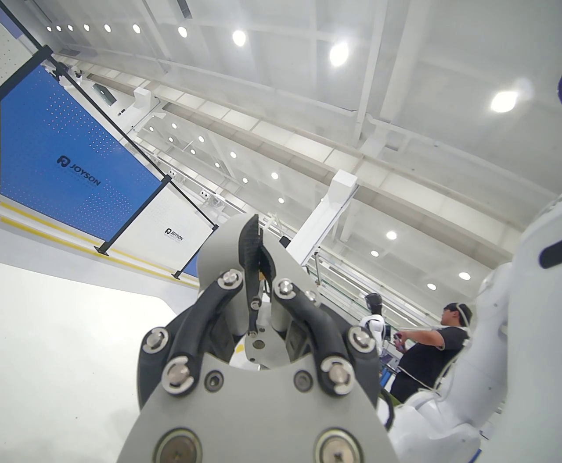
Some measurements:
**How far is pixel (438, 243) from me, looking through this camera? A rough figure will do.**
roughly 187 in

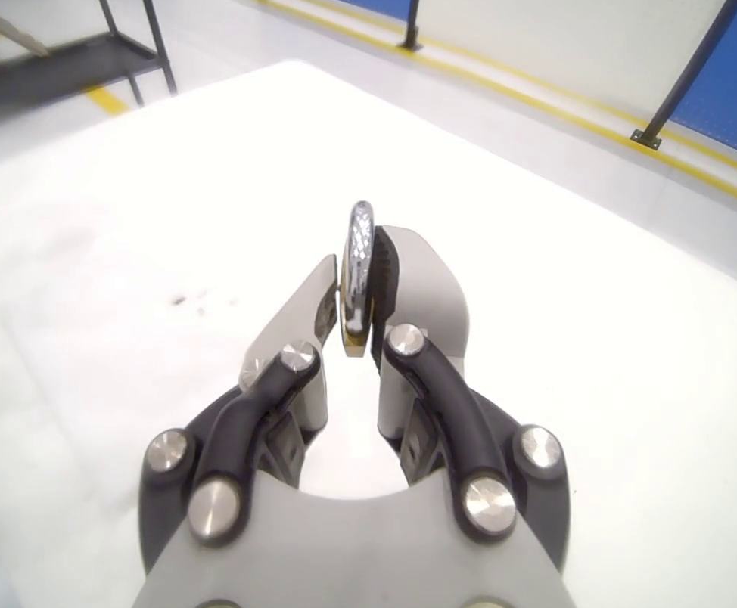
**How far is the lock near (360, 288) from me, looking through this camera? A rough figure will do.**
roughly 4 in

